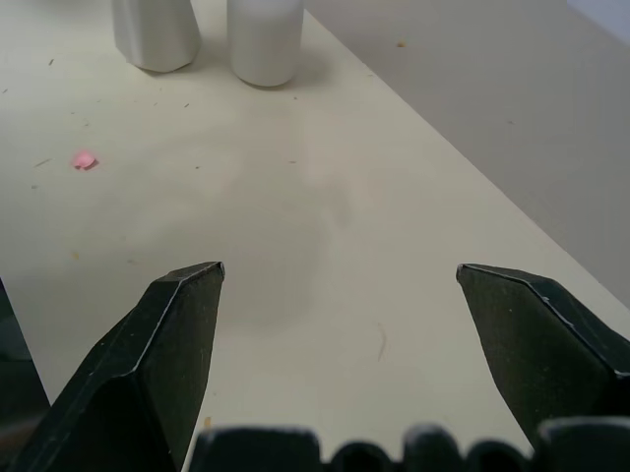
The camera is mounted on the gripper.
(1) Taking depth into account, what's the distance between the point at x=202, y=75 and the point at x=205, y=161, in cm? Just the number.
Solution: 11.8
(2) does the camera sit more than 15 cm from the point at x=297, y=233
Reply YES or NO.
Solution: YES
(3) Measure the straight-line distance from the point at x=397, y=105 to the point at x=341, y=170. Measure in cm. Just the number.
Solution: 12.4
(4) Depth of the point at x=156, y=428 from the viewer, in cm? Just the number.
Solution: 6.2
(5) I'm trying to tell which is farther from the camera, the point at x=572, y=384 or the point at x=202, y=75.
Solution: point at x=202, y=75
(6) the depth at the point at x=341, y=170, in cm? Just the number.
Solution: 36.8
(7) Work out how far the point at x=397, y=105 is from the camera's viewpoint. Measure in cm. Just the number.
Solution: 43.1
